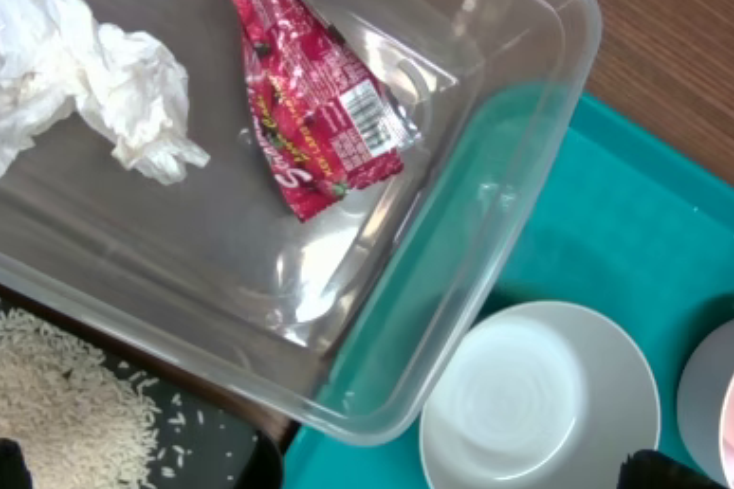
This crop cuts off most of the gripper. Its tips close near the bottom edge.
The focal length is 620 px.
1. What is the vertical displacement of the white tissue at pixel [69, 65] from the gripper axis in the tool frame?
up by 3.4 centimetres
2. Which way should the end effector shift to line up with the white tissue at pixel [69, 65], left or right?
left
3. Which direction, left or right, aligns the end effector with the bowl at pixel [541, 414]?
right
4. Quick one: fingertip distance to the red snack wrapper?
21.0 centimetres
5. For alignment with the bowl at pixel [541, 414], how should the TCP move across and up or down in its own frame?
right by 11.7 centimetres and down by 15.0 centimetres
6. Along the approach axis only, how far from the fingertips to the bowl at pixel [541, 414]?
19.1 centimetres
